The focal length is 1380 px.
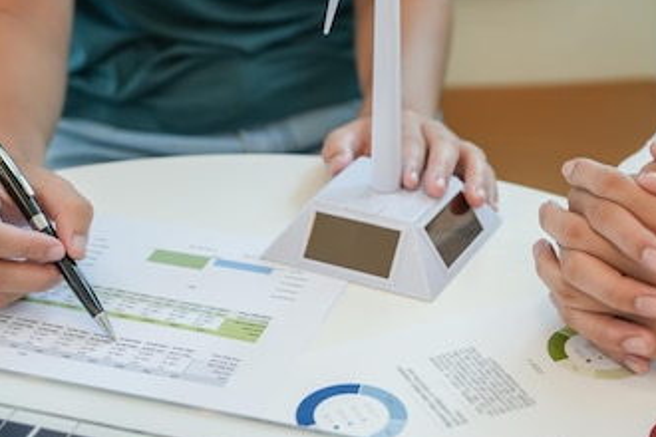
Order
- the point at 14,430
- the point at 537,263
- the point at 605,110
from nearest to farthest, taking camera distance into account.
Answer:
1. the point at 14,430
2. the point at 537,263
3. the point at 605,110

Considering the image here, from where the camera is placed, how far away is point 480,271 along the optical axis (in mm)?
970

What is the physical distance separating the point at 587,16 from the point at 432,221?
1.06 meters

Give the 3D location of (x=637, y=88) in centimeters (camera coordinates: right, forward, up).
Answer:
(43, 193, 18)

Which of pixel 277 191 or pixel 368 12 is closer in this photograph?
pixel 277 191

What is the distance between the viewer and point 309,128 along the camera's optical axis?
4.68 feet

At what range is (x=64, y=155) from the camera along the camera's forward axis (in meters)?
1.41

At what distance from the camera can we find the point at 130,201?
108 cm

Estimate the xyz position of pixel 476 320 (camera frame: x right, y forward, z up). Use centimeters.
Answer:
(10, 91, -7)

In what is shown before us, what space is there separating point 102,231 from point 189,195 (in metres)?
0.09

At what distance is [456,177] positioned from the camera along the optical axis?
1038mm

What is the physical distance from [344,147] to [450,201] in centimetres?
12

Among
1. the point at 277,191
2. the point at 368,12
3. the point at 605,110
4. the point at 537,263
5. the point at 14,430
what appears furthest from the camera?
the point at 605,110

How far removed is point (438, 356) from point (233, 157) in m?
0.36

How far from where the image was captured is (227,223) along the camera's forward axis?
1041 mm

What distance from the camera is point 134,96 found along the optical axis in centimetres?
141

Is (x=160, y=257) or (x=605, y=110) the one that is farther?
(x=605, y=110)

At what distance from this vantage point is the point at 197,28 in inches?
55.5

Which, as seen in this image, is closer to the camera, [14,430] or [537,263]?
[14,430]

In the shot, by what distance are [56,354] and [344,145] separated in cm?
32

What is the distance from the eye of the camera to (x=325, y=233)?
0.97 metres

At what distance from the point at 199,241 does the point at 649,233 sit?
34 cm

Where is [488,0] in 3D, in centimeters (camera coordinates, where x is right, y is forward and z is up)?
(22, 192, 30)
